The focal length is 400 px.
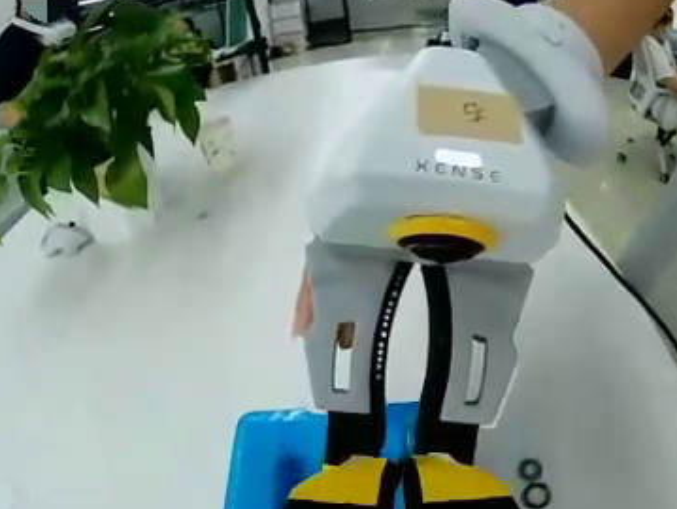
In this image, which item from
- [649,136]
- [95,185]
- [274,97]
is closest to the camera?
[95,185]

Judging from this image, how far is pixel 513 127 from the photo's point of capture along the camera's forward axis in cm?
8.4

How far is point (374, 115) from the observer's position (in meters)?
0.088

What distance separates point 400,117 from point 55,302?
0.560 meters

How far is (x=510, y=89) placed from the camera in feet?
0.301

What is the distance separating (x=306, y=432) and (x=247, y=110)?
0.991 metres

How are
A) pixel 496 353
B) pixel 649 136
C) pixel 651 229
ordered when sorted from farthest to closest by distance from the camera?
1. pixel 649 136
2. pixel 651 229
3. pixel 496 353

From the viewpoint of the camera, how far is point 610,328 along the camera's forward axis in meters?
0.265

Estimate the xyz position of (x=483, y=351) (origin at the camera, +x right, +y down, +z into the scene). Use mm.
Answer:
(53, 36, 137)

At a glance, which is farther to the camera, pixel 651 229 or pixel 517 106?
pixel 651 229

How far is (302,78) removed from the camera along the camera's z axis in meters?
1.296

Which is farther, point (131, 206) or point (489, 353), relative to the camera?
point (131, 206)

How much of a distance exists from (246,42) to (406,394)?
1.616 meters

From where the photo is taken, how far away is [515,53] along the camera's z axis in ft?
0.303

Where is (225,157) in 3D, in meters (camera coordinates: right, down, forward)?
(-0.200, -0.169, 0.662)

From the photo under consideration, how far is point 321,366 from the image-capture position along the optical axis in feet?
0.474

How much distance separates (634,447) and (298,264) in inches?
13.57

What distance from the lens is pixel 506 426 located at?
0.225 meters

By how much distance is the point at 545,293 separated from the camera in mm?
313

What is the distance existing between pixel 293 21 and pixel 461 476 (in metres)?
6.372

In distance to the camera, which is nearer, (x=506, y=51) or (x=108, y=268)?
(x=506, y=51)

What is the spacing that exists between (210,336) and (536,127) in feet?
1.063

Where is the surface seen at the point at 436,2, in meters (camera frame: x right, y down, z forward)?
(1.283, -3.717, 4.856)
